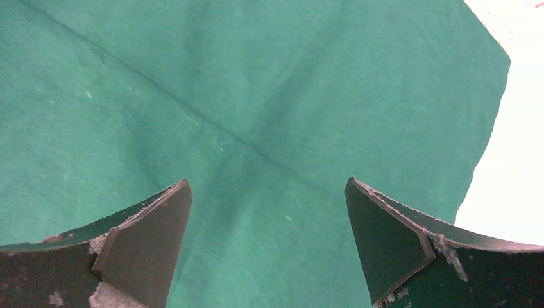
Please identify which of the surface at (x=221, y=58) and the surface at (x=63, y=249) is nearest the camera.
surface at (x=63, y=249)
How far is the surface at (x=221, y=58) from the surface at (x=455, y=269) in m? Leave out the unit.
0.220
Estimate depth: the surface at (x=408, y=77). [m] Leave out the unit.
0.310
How far is the surface at (x=164, y=254) from where the picture was taken in m? Leave out the unit.
0.112
